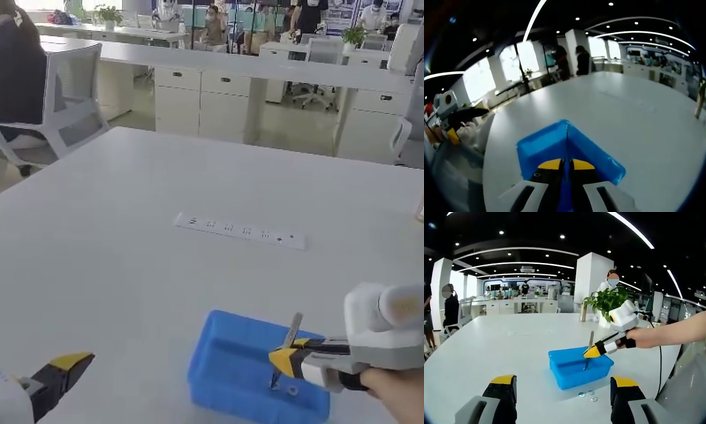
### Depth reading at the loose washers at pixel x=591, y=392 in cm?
21.8 centimeters

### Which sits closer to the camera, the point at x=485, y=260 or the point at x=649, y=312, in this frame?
The point at x=649, y=312

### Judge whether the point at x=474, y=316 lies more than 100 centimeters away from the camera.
Yes

